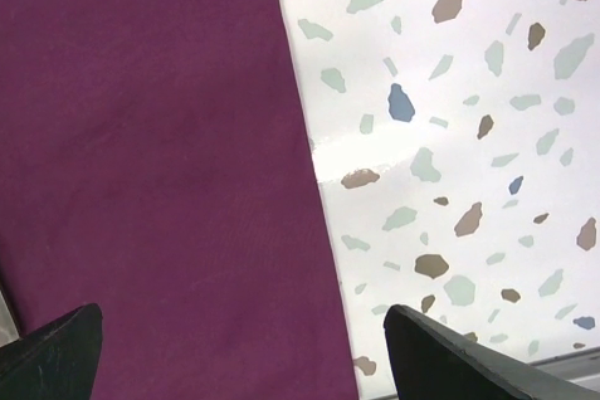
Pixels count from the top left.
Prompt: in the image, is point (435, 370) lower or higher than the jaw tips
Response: lower

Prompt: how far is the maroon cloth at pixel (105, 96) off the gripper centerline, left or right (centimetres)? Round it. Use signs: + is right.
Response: -7

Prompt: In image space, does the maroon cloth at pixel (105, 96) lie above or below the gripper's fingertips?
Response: above

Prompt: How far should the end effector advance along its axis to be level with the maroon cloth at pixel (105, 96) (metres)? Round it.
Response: 0.14

